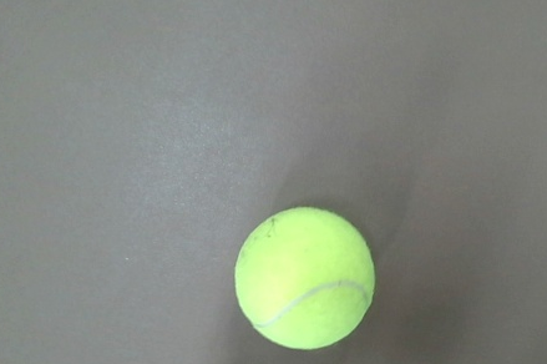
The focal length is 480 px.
Input: Can you estimate how wide the ball actually is? Use a full sentence.
Output: In reality, the ball is 2.2 inches wide.
Input: How far into the scene is the ball, counting from the camera? Use a full sentence.
Output: From the viewpoint of this photo, the ball is 6.9 inches away.
